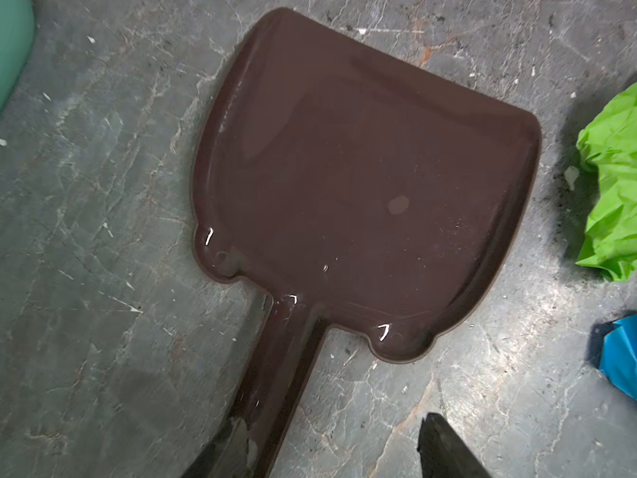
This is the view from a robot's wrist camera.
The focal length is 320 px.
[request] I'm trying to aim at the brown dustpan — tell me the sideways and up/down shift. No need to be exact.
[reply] Right: 19 mm, up: 49 mm.
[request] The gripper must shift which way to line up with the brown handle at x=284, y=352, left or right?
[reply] Left.
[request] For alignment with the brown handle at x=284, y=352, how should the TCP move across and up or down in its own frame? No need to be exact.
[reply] Left: 23 mm, down: 26 mm.
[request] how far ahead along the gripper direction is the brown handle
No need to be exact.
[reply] 66 mm.
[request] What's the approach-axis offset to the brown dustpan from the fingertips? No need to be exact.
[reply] 117 mm.
